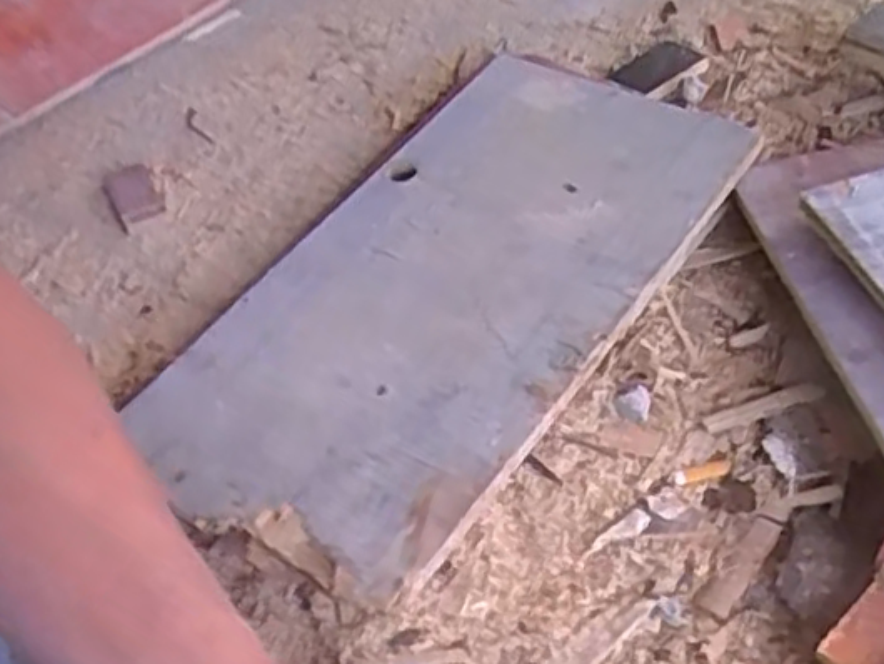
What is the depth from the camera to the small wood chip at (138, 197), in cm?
79.7
